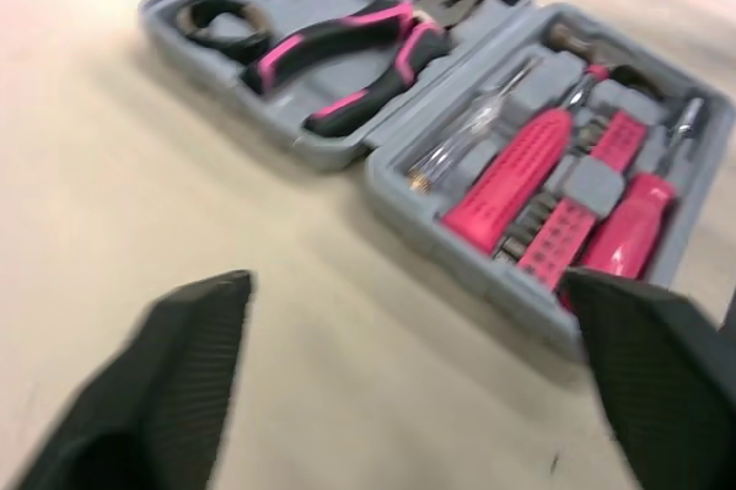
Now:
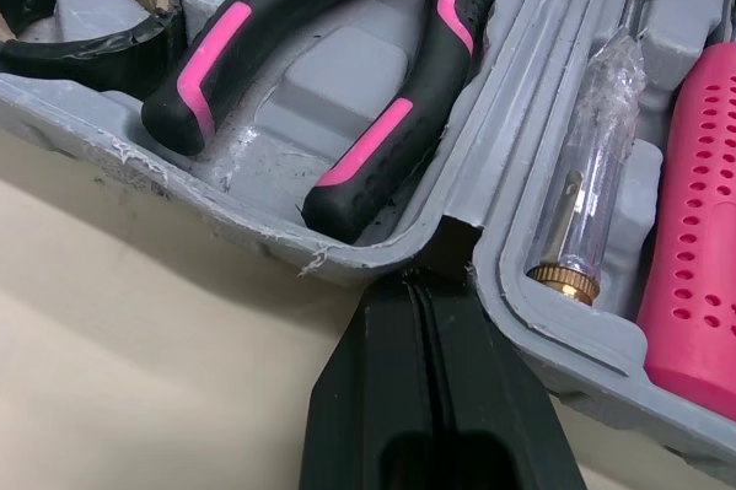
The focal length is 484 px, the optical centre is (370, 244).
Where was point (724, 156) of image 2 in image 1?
[521, 152]
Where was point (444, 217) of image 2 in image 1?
[363, 138]
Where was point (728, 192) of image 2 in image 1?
[515, 166]
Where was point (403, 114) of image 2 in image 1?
[362, 96]
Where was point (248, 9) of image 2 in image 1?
[303, 38]
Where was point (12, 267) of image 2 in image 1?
[165, 129]
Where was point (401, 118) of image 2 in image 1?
[360, 97]
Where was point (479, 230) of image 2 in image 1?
[377, 146]
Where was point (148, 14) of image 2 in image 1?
[256, 33]
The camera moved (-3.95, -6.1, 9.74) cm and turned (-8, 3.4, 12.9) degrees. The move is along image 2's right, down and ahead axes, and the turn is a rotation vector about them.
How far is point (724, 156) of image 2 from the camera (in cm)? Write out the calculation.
In image 1: (521, 152)
Lens distortion: too large to triangulate
Estimated depth ≈ 10.8 cm
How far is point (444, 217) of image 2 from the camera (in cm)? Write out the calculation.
In image 1: (363, 138)
Lens distortion: small
With the camera's turn undone = (363, 138) rotated by (8, -3.4, -12.9) degrees = (301, 72)
Disparity in y = 72 - 217 = -145 px
Pixels from centre = 72 - 244 = -172 px
Depth = (focal length × move down - pixels from centre × move ahead) / disparity = (484 × (-6.1) - (-172) × 9.74) / (-145) = (-2952.4 - (-1675.28)) / (-145) = -1277.12 / (-145) = 8.8 cm
